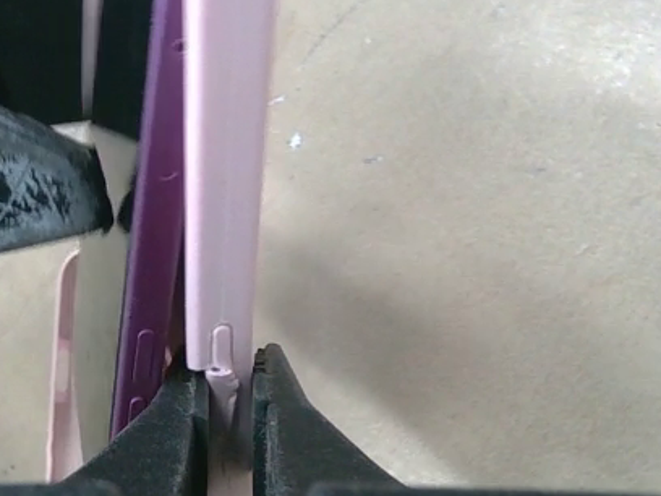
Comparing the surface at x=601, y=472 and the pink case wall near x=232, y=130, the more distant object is the surface at x=601, y=472.
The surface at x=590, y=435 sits 18.3cm from the camera.
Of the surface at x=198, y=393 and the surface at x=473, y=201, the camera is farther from the surface at x=473, y=201.
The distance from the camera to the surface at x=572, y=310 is 19.3cm.
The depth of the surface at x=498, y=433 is 19.5cm.
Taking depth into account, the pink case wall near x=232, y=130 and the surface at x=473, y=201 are 13.2cm apart.
